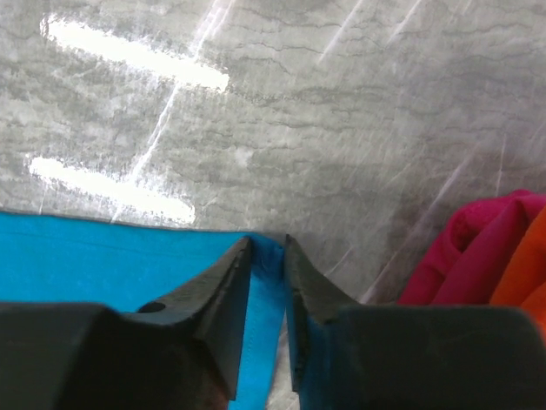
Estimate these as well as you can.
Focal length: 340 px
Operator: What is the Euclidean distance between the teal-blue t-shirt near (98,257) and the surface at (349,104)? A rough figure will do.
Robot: 13 cm.
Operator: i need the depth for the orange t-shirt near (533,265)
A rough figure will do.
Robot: 9 cm.
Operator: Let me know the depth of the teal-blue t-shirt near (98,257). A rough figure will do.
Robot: 16 cm.
